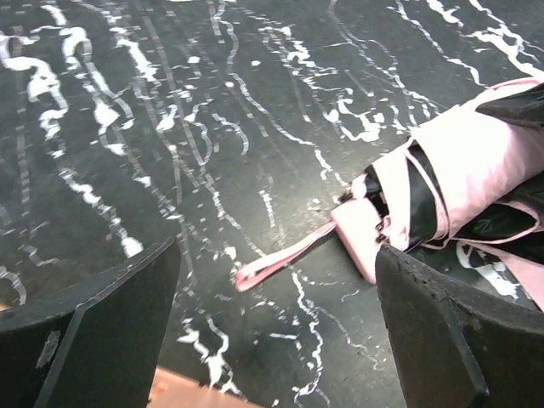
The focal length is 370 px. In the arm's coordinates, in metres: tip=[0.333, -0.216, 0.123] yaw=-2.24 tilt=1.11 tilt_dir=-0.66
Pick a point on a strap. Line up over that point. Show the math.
Strap: pixel (264, 267)
Spot straight below the gripper: (278, 269)
Offset right in the picture ≈ -0.009 m
Offset up in the picture ≈ 0.002 m
Picture right, in the arm's axes = (cos(yaw), sin(yaw)) = (cos(-2.24), sin(-2.24)) = (-0.620, -0.784)
Picture up, in the arm's axes = (-sin(yaw), cos(yaw)) = (0.784, -0.620)
Move = offset right × picture right + offset up × picture up = -0.009 × (-0.620, -0.784) + 0.002 × (0.784, -0.620) = (0.007, 0.006) m
Target = tip + move = (0.333, -0.216) + (0.007, 0.006) = (0.340, -0.210) m
Length of the move = √(0.007² + 0.006²) = 0.009 m
Lined up already (within 0.02 m)? 0.009 < 0.02, so yes
